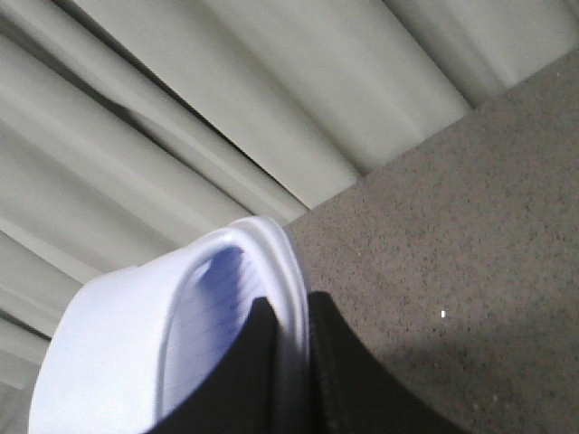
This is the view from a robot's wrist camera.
proximity winner the point at (96, 326) vs the point at (540, 44) ... The point at (96, 326)
the point at (207, 341) distance to camera ... 6.0 inches
range the point at (438, 59) to the point at (403, 394) ... 20.8 inches
the point at (438, 59) or the point at (403, 394) farther away ... The point at (438, 59)
viewer distance to the point at (191, 95) ... 22.0 inches
the point at (287, 137) depth ... 23.4 inches
